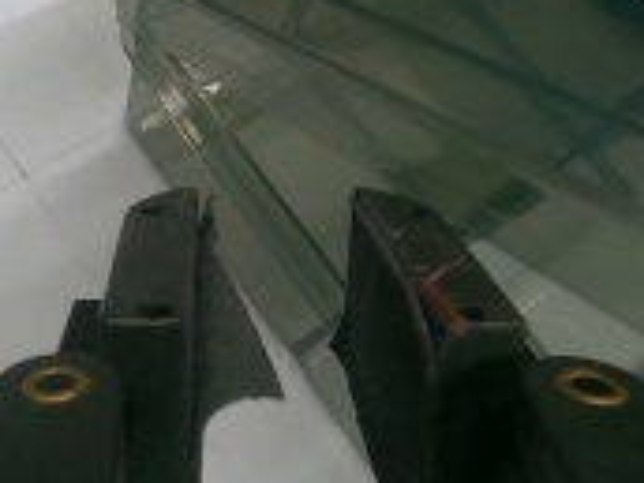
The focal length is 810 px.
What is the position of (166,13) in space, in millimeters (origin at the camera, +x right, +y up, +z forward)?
(-25, 36, 125)

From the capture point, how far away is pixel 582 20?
0.723 feet

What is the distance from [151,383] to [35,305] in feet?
0.29

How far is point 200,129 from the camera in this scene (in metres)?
0.12

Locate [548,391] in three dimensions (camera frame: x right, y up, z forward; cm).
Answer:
(1.8, -1.2, 7.2)

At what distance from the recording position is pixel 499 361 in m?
0.08

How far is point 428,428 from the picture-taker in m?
0.08

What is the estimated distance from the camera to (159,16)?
0.12 metres

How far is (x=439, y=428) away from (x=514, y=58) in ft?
0.49

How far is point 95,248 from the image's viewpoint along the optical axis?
0.16m

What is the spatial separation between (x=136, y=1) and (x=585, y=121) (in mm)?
122

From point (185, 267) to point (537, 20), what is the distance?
161mm

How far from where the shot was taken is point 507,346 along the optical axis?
0.258 ft

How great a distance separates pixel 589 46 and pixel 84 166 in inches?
5.21

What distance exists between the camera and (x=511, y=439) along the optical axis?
76mm

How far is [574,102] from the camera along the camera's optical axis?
0.686 feet

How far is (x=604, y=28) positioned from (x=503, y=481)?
0.565ft

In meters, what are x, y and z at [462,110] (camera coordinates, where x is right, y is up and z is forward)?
(0.032, 0.031, 0.198)
